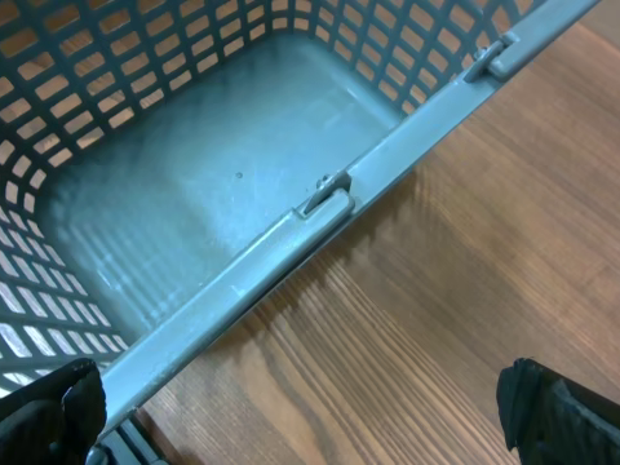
From this vantage point, how far off is the basket at (216,194)? (in m) No need to be exact. Digits only. Answer: 0.45
Give the depth of pixel (401,159) relative to the camera. (in m) No need to be exact. Digits only. Answer: 0.18
Measured from the camera, is pixel (439,406) farther than pixel (172,76)? Answer: Nope
How far apart, point to point, are pixel (224,31) and the basket at (216,194)? (in m) No need to be exact. Digits only. Answer: 0.19
